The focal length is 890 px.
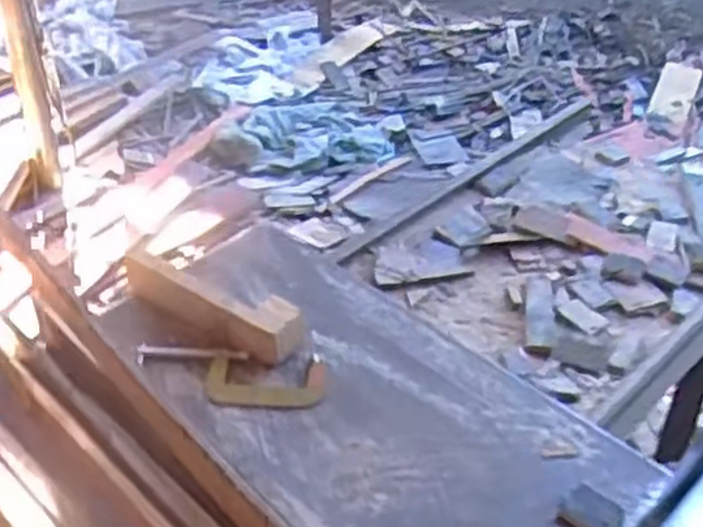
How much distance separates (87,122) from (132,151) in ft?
0.53

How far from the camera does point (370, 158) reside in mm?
2884

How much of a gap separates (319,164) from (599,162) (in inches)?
52.62

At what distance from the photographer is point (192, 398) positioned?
106.7 centimetres

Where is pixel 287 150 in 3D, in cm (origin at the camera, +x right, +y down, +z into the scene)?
(-20.6, -36.4, 284.5)

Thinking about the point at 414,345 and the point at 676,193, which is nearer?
the point at 414,345

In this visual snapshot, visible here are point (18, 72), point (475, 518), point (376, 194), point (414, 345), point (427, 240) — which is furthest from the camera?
point (376, 194)

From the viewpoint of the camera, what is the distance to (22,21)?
2.25 m

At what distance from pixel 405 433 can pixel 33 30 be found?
1710mm

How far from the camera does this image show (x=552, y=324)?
1294 millimetres

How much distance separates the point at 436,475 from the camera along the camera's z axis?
101.0 cm

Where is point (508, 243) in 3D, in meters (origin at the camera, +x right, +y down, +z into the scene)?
(0.260, -0.032, 1.470)

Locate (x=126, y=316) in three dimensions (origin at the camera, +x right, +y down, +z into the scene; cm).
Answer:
(-30.5, 7.2, 121.3)

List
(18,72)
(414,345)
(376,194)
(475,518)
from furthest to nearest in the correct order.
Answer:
(376,194) → (18,72) → (414,345) → (475,518)

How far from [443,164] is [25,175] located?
1.25 meters

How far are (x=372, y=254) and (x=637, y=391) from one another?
0.45 metres

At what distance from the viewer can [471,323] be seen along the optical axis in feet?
4.33

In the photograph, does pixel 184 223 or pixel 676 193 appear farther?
pixel 184 223

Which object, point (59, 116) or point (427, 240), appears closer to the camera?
point (427, 240)

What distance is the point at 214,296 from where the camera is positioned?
1.17 metres

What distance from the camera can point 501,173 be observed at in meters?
1.59

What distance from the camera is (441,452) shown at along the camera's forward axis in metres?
1.03

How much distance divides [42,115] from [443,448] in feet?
5.88
